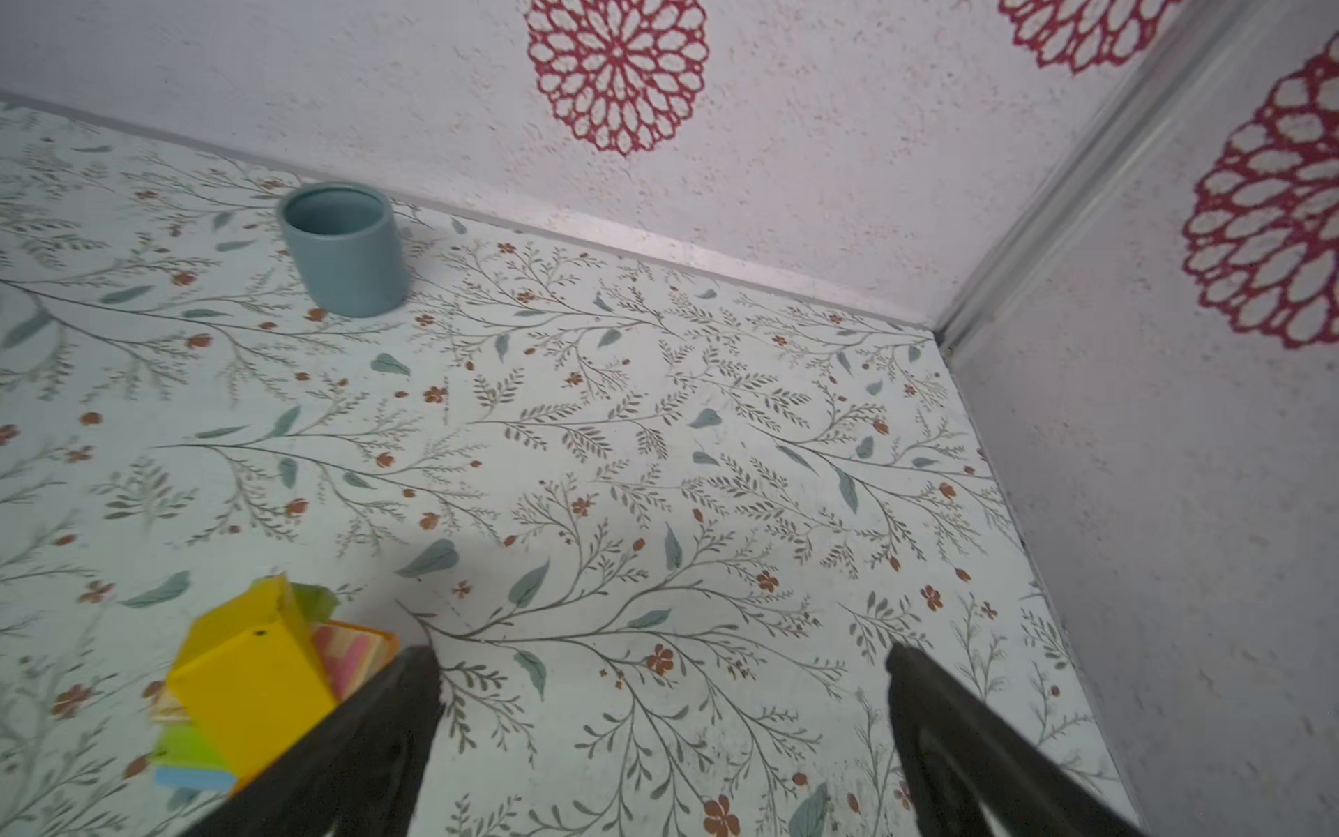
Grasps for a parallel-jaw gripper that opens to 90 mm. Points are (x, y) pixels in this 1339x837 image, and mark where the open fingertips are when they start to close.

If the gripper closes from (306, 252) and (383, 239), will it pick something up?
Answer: No

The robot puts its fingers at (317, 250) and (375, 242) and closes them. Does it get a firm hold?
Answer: No

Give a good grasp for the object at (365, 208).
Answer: [[278, 254], [409, 238]]

